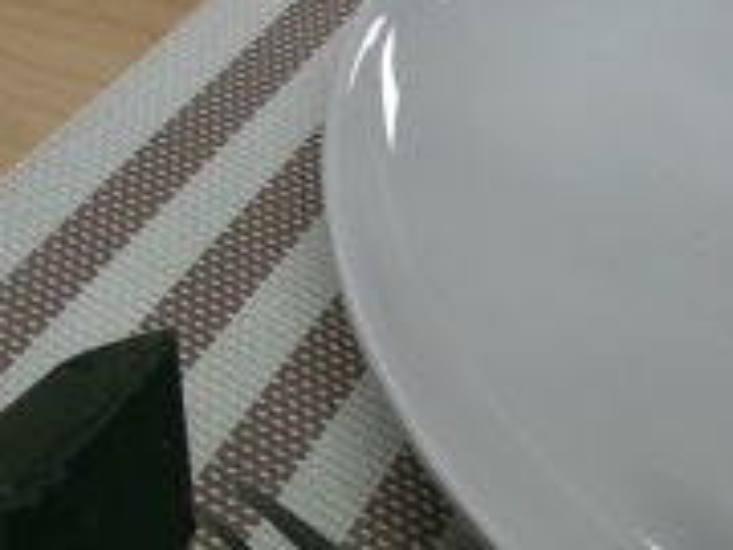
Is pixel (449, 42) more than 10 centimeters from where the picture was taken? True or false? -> true
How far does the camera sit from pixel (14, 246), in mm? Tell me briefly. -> The depth of pixel (14, 246) is 150 millimeters.
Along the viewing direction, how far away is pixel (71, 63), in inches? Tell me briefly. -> Measured from the camera, pixel (71, 63) is 6.8 inches away.
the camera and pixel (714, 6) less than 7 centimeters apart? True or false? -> false
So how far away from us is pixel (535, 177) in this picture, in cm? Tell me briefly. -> Measured from the camera, pixel (535, 177) is 15.4 centimeters away.
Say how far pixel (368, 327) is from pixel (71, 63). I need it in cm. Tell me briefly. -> A straight line from pixel (368, 327) to pixel (71, 63) would be 9.0 centimeters long.
